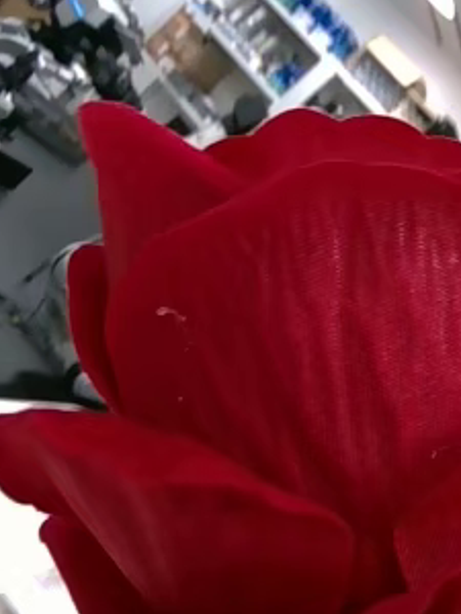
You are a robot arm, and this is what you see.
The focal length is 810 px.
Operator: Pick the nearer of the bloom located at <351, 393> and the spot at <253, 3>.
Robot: The bloom located at <351, 393>
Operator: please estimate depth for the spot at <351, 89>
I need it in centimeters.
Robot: 603.2 centimeters
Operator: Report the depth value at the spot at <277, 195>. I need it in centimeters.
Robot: 8.2 centimeters
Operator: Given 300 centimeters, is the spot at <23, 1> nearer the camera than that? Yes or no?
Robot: No
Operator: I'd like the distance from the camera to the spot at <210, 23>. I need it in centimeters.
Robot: 638.0 centimeters
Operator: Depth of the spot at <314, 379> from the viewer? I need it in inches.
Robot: 3.2 inches
